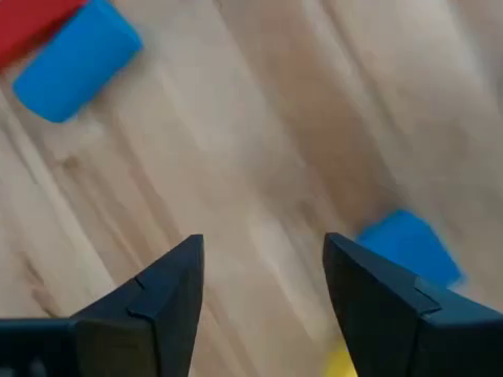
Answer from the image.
I need to line up with the red bar at (x=17, y=24). How far sideways? Give it in mm. Tell me briefly.
Just about 126 millimetres to the left.
Report the distance the red bar at (x=17, y=24) lies ahead of the fingertips along the gripper's heading. Give it in mm. Tell me briefly.
Approx. 102 millimetres.
quick one: wrist camera frame, up or down for the fingers to point at the red bar at (x=17, y=24)
Tell me briefly.
Up from the camera's view.
So is the blue block at (x=401, y=239) left of the fingers, or right of them? Tell me briefly.
Pretty sure it's right.
